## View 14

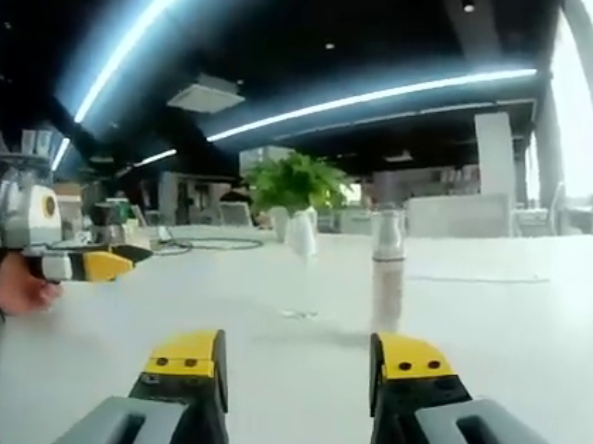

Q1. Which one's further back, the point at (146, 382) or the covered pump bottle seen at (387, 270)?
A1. covered pump bottle seen at (387, 270)

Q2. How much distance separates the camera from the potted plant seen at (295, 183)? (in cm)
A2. 96.1

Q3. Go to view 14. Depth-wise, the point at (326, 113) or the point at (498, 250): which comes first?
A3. point at (498, 250)

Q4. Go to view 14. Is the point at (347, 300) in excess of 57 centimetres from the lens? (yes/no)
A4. No.

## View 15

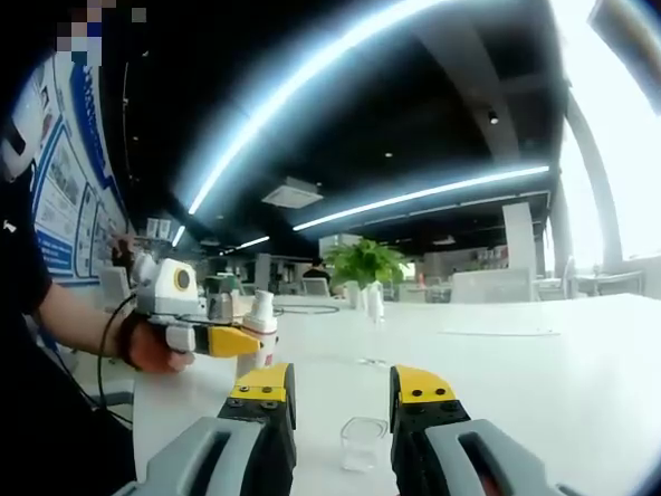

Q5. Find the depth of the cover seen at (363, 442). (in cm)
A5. 13.4

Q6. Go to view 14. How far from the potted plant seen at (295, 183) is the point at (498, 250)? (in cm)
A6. 65.0

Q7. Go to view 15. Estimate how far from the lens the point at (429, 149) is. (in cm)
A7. 287.7

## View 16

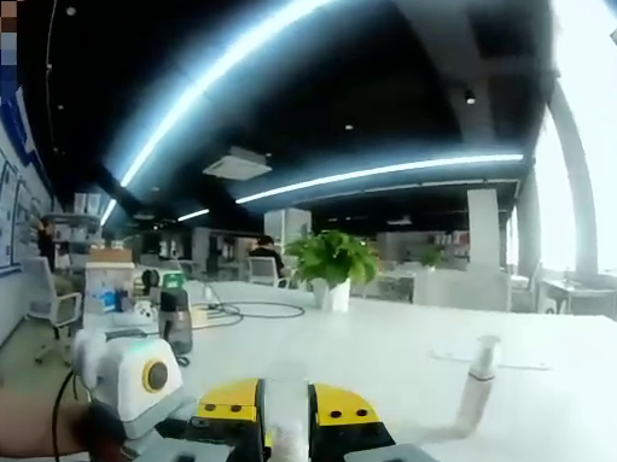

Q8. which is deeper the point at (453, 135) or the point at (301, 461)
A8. point at (453, 135)

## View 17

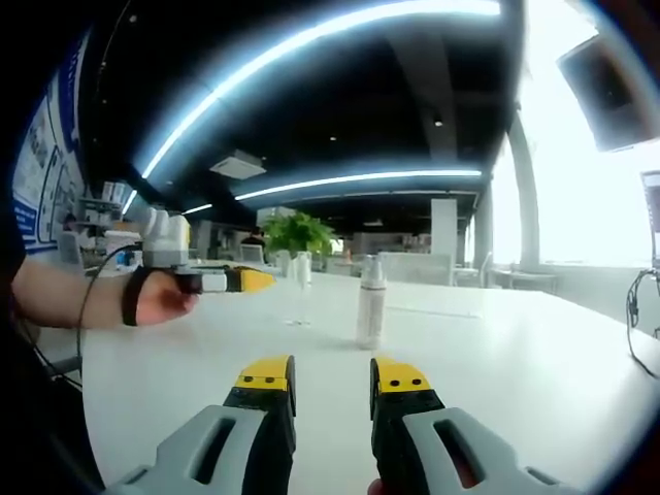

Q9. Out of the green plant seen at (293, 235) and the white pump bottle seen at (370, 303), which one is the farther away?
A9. green plant

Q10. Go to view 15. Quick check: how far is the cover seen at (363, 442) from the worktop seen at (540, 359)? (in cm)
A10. 28.6

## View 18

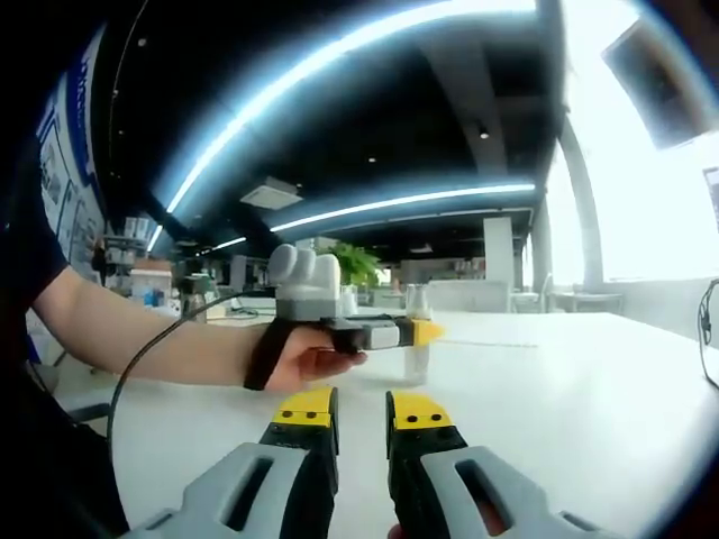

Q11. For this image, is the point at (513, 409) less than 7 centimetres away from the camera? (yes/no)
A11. No.

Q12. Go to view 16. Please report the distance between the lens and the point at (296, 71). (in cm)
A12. 219.8

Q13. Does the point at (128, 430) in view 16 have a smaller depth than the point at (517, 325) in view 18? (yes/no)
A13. Yes.

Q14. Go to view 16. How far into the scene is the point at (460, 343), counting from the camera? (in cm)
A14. 51.9

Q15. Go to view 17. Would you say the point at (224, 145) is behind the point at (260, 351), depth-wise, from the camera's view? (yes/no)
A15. Yes.

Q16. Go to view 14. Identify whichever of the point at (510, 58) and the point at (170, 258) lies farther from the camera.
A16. point at (510, 58)

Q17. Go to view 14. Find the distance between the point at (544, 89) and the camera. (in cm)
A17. 289.6

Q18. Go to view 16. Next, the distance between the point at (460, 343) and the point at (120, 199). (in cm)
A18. 607.9

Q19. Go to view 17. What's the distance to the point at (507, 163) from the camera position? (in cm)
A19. 226.2

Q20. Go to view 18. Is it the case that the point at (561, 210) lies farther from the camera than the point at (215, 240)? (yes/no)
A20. No.

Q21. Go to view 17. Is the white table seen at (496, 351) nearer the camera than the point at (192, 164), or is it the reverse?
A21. white table seen at (496, 351)

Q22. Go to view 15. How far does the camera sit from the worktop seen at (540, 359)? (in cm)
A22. 20.9

